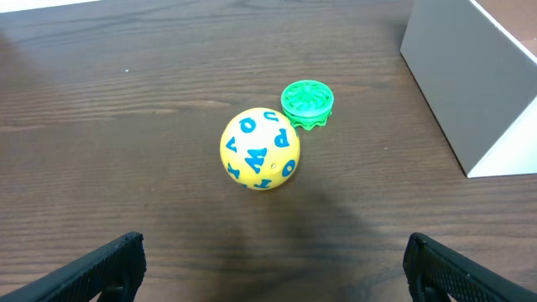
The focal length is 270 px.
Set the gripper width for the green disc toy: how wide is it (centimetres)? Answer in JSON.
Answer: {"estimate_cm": 4.9}
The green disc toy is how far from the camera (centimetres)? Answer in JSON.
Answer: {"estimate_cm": 26.6}
